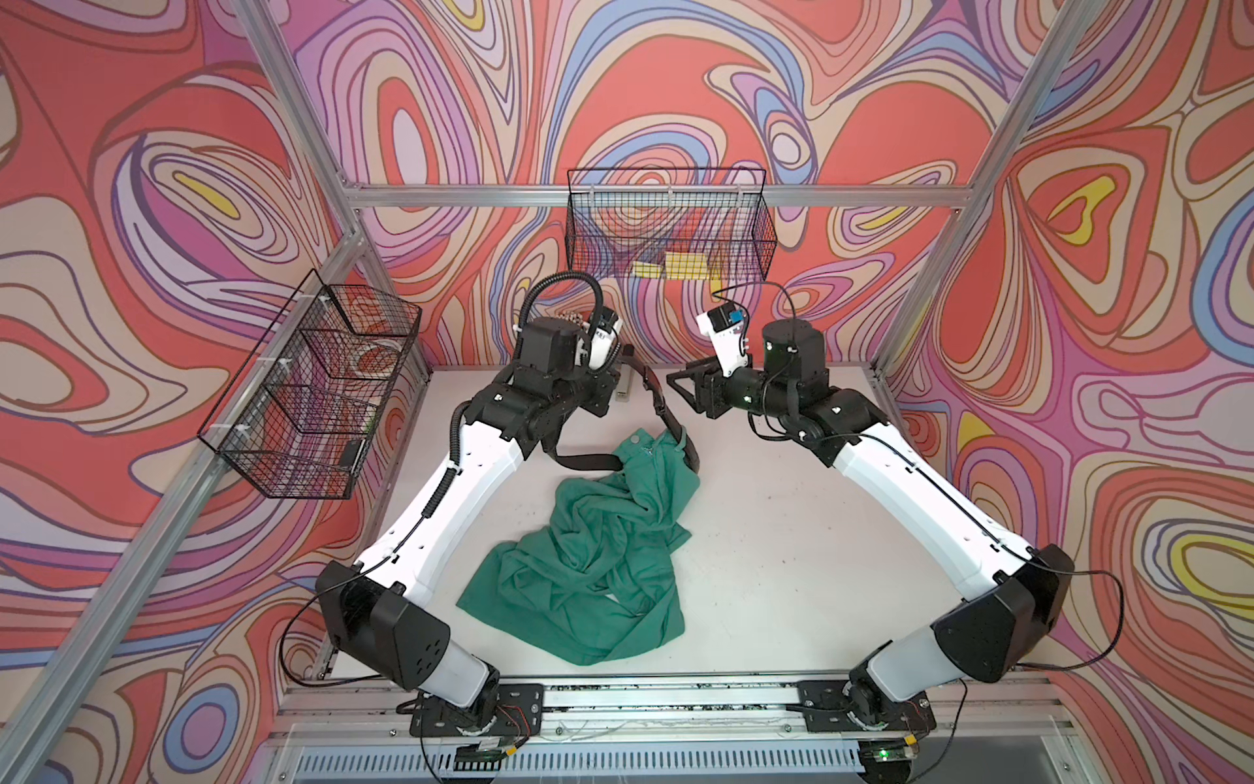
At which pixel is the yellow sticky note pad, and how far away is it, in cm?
(682, 269), 85.3 cm
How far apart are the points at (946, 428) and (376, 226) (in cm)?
125.4
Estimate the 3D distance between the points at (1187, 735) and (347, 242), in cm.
146.6
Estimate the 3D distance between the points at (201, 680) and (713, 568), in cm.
76.3
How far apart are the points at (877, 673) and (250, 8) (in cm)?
126.6
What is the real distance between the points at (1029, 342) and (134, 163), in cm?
126.5
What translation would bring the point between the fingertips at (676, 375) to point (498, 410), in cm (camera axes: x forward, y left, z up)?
-21.1, 21.5, -5.5
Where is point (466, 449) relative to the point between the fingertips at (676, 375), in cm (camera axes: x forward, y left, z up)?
-23.9, 24.0, -9.5
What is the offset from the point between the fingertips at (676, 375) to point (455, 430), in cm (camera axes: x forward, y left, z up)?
-23.5, 25.3, -7.6
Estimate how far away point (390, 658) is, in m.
0.42
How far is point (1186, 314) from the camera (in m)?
0.57
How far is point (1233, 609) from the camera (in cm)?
53.1
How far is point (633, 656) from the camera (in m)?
0.79
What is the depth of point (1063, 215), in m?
0.74
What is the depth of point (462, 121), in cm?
83.8
